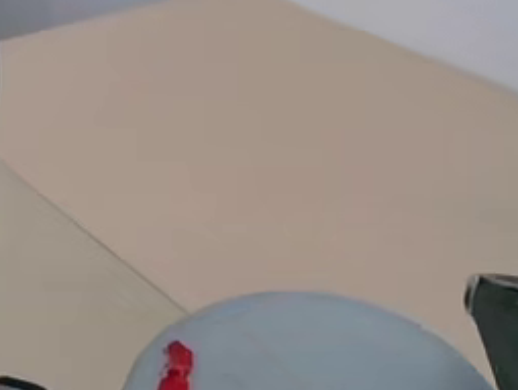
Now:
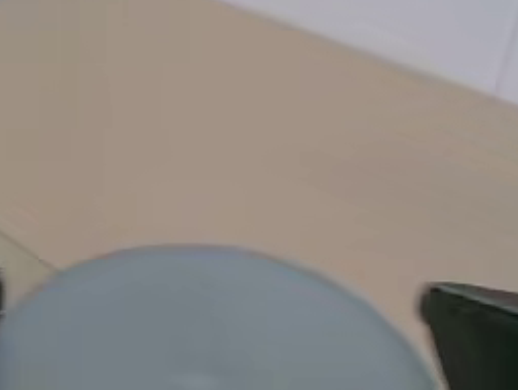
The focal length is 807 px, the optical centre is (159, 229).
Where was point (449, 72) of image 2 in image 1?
out of view
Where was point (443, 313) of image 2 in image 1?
on the gripper
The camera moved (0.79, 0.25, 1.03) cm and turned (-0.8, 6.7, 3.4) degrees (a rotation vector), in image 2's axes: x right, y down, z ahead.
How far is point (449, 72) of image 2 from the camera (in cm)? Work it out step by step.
Match in image 1: out of view, so can't triangulate
Estimated depth ≈ 65.8 cm
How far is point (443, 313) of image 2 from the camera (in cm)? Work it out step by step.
Match in image 1: it moves with the camera, so can't triangulate
Estimated depth ≈ 9.2 cm
